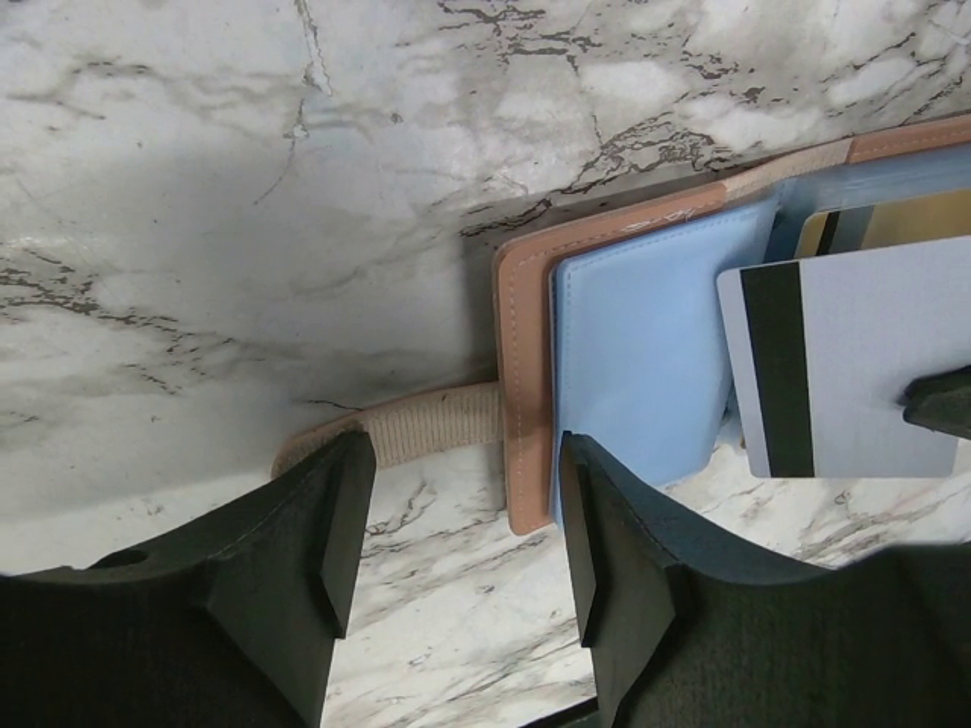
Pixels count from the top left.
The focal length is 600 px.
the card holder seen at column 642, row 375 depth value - 15.7 cm.
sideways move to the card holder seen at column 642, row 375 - Right: 4.7 cm.
